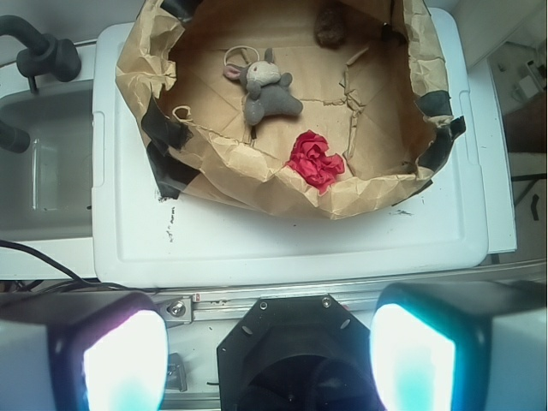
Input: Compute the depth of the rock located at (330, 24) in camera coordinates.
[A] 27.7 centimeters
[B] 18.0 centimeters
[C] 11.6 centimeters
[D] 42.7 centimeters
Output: A
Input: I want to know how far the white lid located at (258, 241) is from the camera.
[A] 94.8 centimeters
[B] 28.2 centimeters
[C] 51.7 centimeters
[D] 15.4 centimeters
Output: B
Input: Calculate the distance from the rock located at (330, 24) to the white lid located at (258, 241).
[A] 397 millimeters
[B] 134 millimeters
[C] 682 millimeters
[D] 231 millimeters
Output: D
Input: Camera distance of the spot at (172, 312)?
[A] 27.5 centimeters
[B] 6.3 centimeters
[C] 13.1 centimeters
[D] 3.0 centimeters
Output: A
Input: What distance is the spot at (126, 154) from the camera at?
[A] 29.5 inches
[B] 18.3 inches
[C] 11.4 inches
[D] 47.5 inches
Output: C
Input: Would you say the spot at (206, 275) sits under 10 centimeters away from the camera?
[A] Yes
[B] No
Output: B
